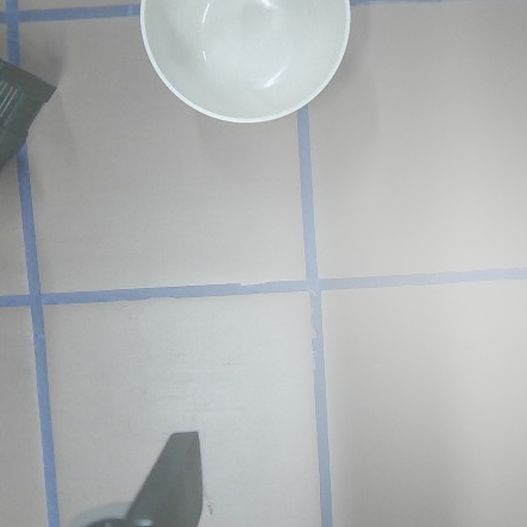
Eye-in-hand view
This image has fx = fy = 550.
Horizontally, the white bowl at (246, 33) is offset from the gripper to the left.
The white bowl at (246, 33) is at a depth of 45.2cm.
